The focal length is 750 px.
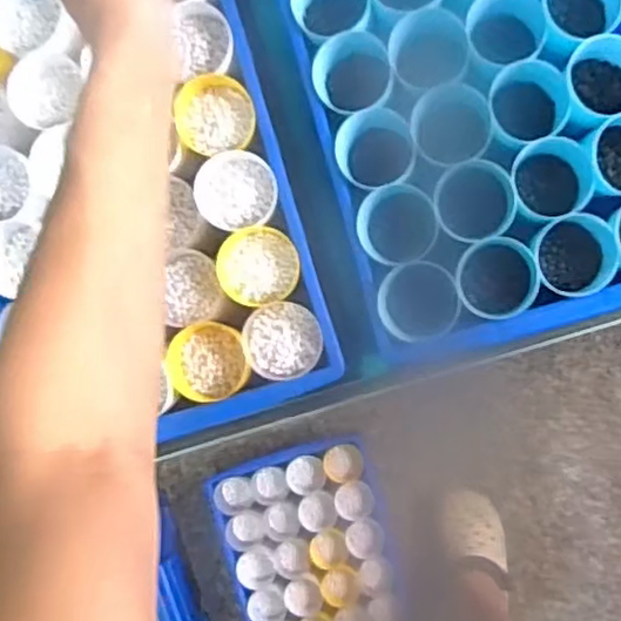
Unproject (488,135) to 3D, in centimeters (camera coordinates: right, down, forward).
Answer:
(14.2, -13.7, 58.8)

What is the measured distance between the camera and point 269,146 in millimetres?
622

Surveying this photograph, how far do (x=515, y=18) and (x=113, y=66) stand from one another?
0.355 m

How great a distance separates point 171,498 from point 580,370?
0.728 meters

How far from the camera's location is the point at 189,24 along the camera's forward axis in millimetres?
642

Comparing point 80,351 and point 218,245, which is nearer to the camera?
point 80,351

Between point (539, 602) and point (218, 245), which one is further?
point (539, 602)

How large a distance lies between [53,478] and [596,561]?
1.101m

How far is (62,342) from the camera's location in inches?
13.90

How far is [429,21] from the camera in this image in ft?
2.012

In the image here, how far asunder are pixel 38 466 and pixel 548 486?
1.056 metres

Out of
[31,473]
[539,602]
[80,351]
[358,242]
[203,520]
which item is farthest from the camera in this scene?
[203,520]

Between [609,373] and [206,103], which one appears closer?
[206,103]

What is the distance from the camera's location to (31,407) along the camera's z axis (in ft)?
1.099

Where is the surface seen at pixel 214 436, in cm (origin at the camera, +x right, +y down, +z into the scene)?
(-7.4, 10.1, 60.8)

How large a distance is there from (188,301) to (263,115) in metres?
0.163

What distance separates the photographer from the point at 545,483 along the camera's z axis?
1.219 meters

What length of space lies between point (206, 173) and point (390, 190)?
14.9 centimetres

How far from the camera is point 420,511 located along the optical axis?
131.6 cm

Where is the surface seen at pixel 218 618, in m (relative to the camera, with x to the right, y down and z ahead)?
(-0.154, 0.534, 1.310)

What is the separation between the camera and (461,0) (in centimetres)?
61.4

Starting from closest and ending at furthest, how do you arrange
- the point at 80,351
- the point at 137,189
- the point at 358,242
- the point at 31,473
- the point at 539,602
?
the point at 31,473, the point at 80,351, the point at 137,189, the point at 358,242, the point at 539,602

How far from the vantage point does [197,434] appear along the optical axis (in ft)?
1.987
